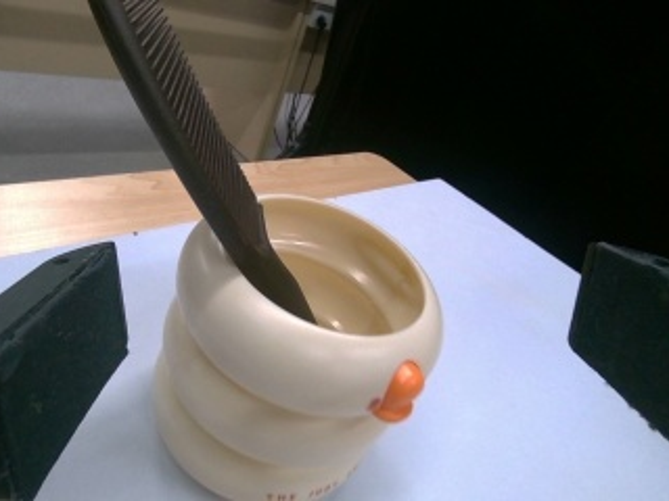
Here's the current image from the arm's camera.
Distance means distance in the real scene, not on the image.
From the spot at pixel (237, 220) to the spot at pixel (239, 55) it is 162.7 centimetres.
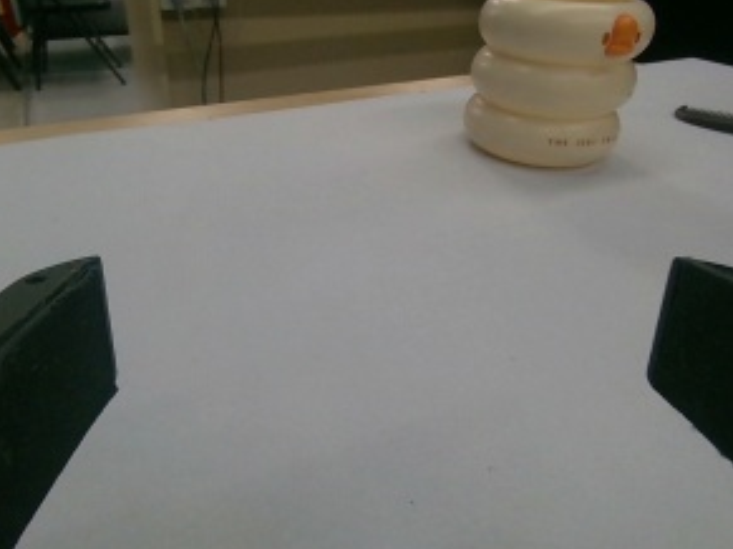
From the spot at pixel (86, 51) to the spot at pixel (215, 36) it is 265.2 centimetres.
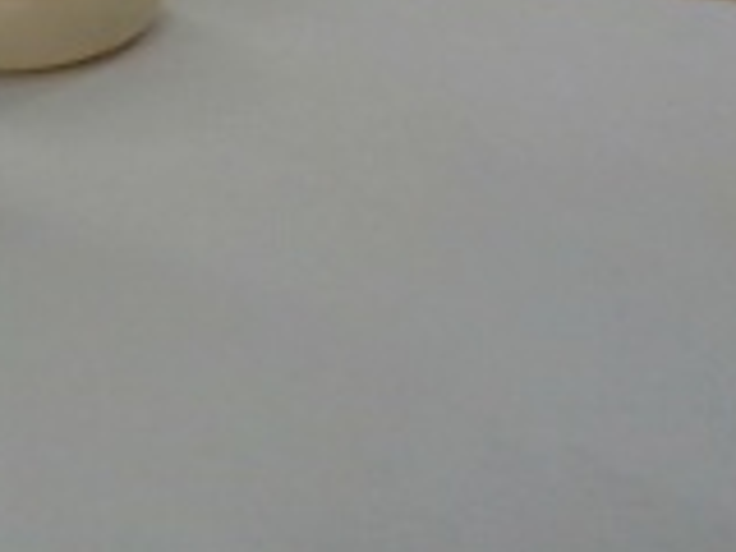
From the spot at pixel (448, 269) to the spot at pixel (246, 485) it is 8.6 centimetres.
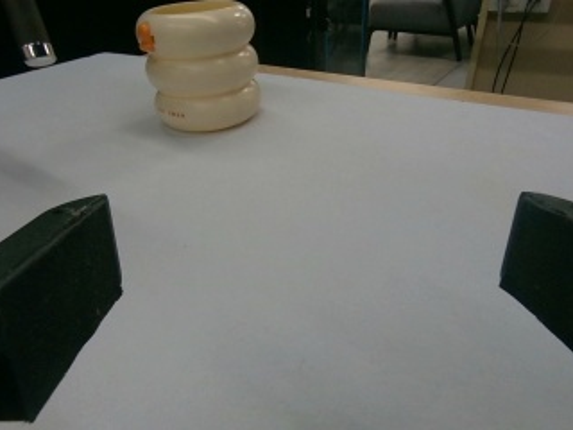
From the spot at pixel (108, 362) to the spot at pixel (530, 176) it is 27.8 centimetres.
